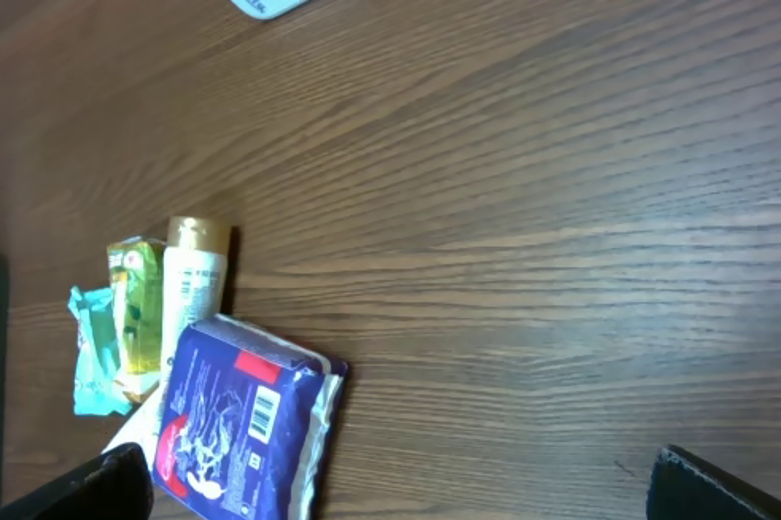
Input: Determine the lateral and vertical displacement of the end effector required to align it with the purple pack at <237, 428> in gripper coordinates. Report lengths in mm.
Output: Go 103 mm left and 152 mm down.
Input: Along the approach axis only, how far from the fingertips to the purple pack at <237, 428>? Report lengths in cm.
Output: 19.1 cm ahead.
